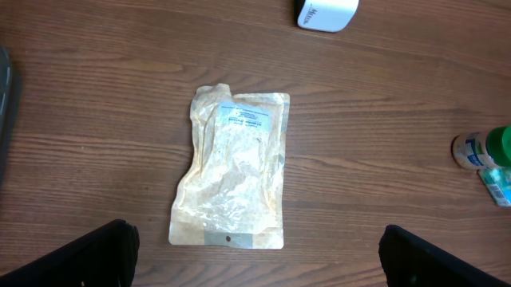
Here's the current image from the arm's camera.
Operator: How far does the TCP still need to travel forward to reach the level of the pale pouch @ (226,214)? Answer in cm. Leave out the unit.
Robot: 19.8
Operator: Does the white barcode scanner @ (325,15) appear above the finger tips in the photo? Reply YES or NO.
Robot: YES
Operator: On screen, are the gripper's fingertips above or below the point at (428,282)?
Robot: above
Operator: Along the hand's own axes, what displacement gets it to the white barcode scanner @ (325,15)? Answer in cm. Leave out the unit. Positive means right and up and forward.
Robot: (11.0, 7.6, 39.5)
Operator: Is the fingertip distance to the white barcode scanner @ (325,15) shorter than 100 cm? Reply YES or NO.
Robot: YES
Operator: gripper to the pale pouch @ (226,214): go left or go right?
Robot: left
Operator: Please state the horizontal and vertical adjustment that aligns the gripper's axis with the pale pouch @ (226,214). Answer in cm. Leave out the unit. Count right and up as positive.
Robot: (-4.0, -16.4)
